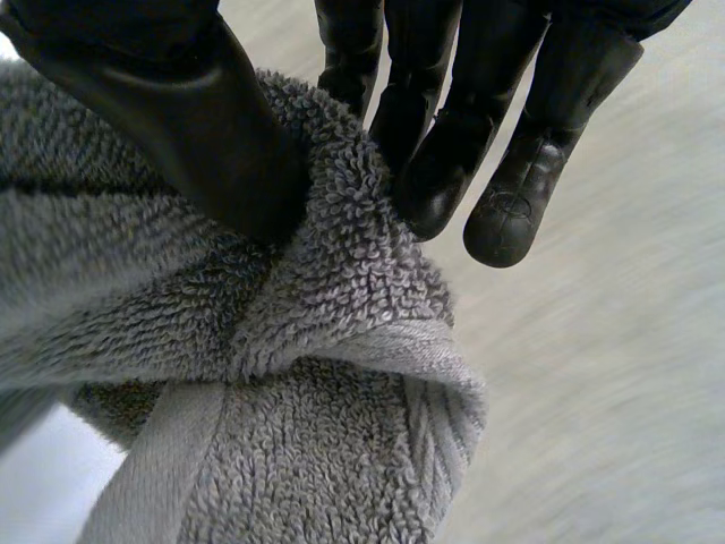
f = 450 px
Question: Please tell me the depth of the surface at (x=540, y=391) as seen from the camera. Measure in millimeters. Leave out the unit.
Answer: 523

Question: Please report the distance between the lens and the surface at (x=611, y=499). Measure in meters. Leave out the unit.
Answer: 0.510

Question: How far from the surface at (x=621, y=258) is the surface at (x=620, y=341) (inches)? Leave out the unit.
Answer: 3.7

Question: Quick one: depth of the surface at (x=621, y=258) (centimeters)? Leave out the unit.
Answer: 50.8

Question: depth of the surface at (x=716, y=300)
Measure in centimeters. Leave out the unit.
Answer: 49.3

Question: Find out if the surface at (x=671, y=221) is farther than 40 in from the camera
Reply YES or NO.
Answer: NO

